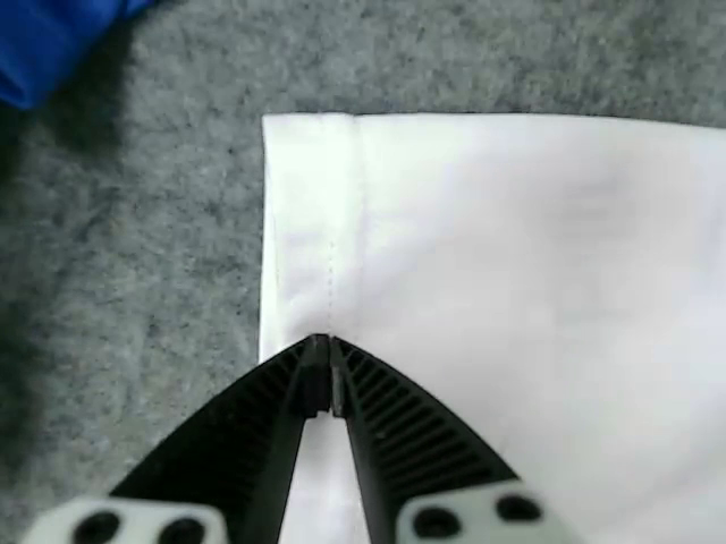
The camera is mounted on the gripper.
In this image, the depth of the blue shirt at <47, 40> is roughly 10 cm.
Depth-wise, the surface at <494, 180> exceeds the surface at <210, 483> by 4 cm.
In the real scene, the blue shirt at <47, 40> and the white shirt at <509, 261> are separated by 11 cm, point to point.
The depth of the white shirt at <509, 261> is 13 cm.
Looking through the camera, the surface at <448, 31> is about 12 cm away.
